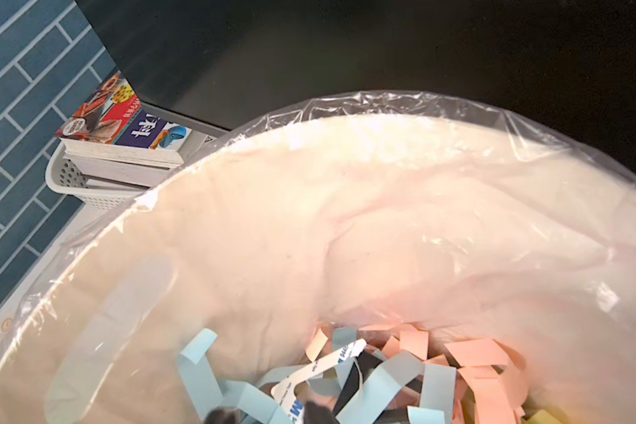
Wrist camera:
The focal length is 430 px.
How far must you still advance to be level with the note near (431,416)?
10.5cm.
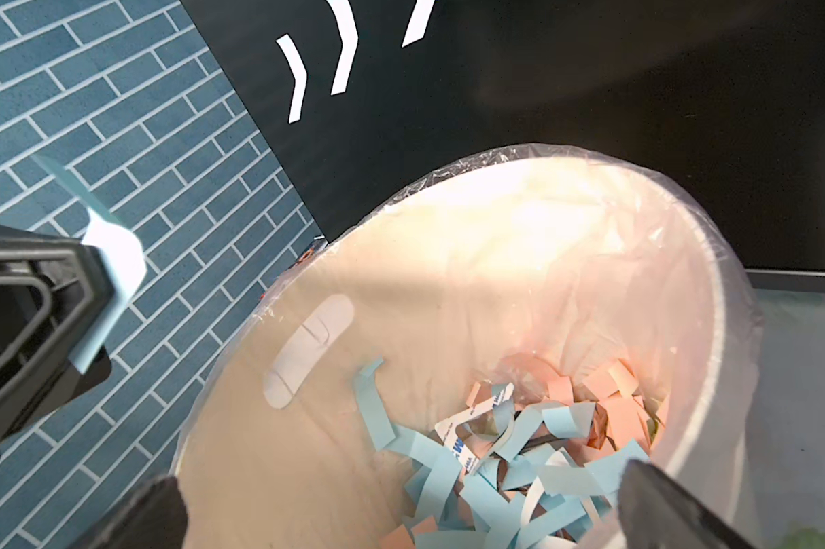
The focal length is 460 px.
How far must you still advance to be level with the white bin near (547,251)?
20.6cm.
